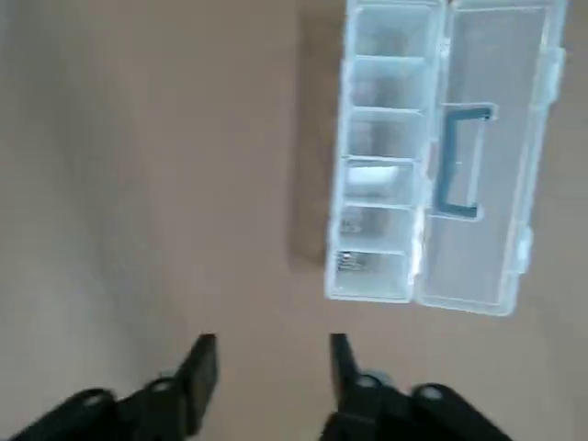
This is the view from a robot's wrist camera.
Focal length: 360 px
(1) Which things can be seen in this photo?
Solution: Gripper fingers, a compartment box, small metallic items, a plain surface
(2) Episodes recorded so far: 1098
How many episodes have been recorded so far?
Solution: So far, 1098 episodes have been recorded.
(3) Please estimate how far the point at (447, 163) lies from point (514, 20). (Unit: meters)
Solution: 0.180 m.
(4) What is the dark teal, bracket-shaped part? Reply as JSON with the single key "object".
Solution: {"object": "handle"}
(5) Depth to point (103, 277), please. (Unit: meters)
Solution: 0.548 m.
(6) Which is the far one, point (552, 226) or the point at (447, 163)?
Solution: Point (552, 226).
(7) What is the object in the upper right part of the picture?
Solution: An open clear plastic compartment box
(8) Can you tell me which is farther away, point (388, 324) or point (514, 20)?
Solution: Point (388, 324).
